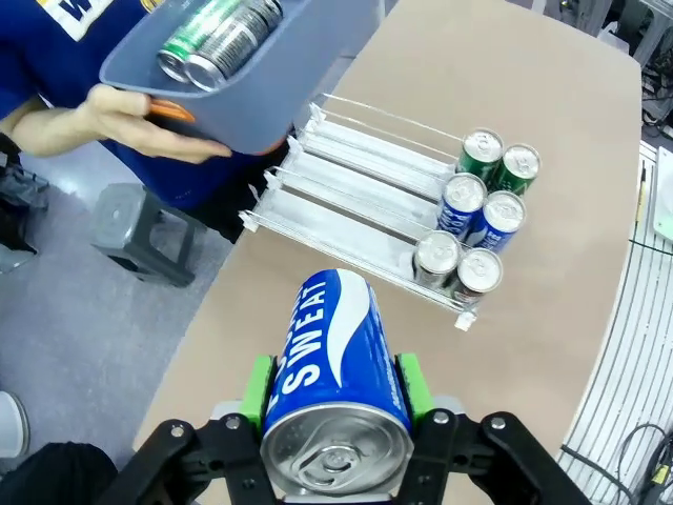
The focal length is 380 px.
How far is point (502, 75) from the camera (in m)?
0.631
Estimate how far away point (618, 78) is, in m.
0.601
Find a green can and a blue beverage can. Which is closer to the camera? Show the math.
Green can: at (517, 170), depth ≈ 42.1 cm
Blue beverage can: at (338, 425), depth ≈ 10.0 cm
Depths: 10.0 < 42.1
Closer to the camera: blue beverage can
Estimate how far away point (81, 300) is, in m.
1.616
